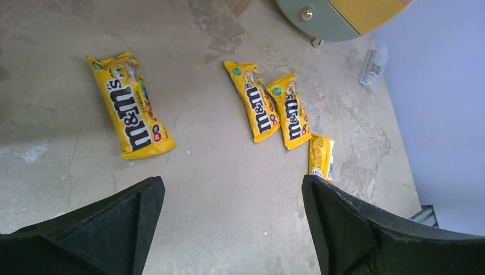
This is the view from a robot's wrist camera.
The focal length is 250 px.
To place a caption next to the packet seen at x=143, y=136 inside the gap between the packet seen at x=143, y=136 and the gripper, should it sit to the left or right of the packet seen at x=143, y=136?
[a] left [b] right
[b]
Going to the packet seen at x=143, y=136 and then back again, does the gripper move leftward first, in the camera's view?
[a] yes [b] no
[a]
